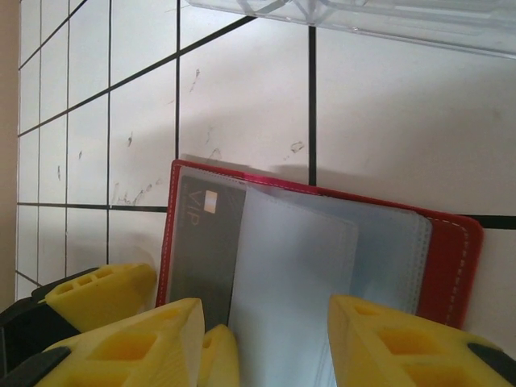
Q: If things can only be pushed leftward in the camera's view, which of the red wallet seen at (457, 235) or the dark credit card seen at (210, 207) should be pushed to widen the gap between them?
A: The dark credit card
Q: Which direction should the red wallet seen at (457, 235) be pushed, toward the camera or away from the camera, so it ends up the same distance from the lens as the dark credit card seen at (210, 207)?
A: Away from the camera
Q: Imagine showing someone this image flipped left-to-right; which object would they see farther left, the dark credit card seen at (210, 207) or the red wallet seen at (457, 235)?
A: The red wallet
Q: If the camera's near clipping plane were pushed steadily outward, which of the dark credit card seen at (210, 207) or the red wallet seen at (457, 235) would get clipped first?
A: The red wallet
